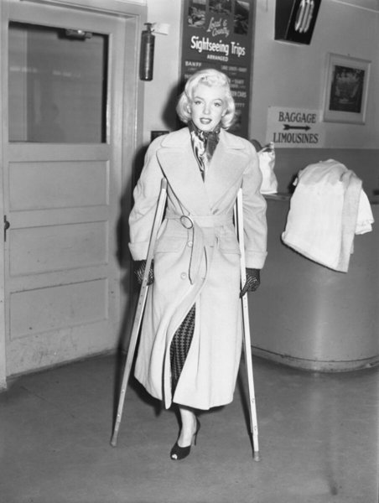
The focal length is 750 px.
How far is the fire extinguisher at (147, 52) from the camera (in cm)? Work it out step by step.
Opposite edges: (148, 22), (145, 81)
Real size ~ 40.5 cm
Size in the image = sqrt((148 - 145)**2 + (81 - 22)**2) = 59 px
Depth = focal length * real size / size in the image = 750 * 40.5 / 59 = 514.8 cm
